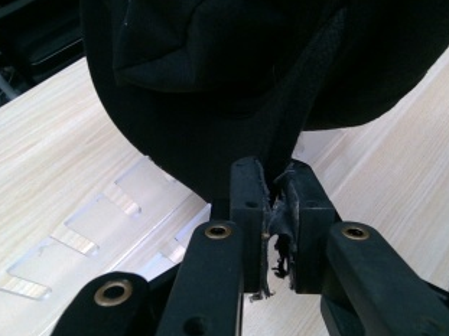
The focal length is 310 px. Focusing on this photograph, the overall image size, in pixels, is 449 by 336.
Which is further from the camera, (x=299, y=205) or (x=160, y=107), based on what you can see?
(x=160, y=107)

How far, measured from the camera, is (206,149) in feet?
0.591

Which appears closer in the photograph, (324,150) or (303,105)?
(303,105)

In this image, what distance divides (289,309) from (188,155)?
0.405 ft

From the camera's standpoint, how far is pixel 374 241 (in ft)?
0.225

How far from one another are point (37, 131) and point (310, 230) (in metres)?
0.386

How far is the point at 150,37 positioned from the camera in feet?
0.476

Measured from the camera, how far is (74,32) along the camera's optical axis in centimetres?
107.5

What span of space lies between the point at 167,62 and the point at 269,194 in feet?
0.276

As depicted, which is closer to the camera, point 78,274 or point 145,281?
point 145,281

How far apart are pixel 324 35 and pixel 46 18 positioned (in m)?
1.219

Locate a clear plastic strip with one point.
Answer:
(91,226)

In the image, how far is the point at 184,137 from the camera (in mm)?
190

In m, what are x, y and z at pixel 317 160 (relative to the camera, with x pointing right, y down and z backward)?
(0.084, -0.006, -0.274)

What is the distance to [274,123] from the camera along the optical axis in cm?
9.3

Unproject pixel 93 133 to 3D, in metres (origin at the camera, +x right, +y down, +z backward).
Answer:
(-0.145, -0.039, -0.357)

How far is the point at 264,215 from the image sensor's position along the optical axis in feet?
0.265

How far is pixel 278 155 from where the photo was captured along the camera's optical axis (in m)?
0.097
